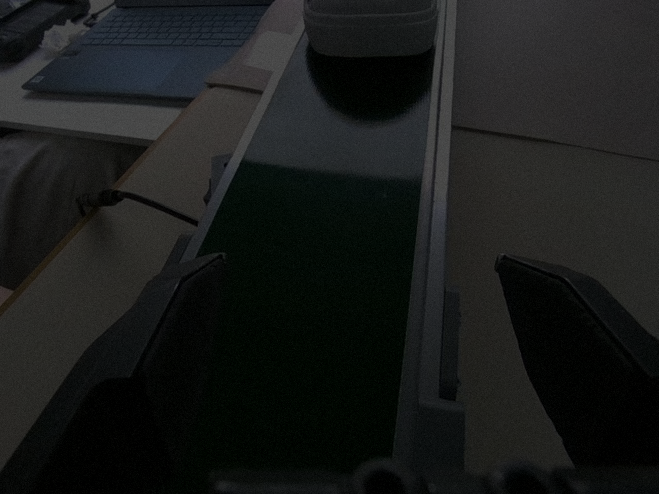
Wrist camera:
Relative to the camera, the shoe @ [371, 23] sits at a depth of 8.0 in.
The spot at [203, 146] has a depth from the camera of 11.1 in.
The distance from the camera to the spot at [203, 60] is 18.7 in.
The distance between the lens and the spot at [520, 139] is 10.4 in.
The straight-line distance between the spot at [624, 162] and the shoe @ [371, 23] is 6.9 in.
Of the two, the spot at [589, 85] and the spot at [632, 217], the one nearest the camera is the spot at [632, 217].
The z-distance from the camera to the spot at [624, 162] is 9.7 in.
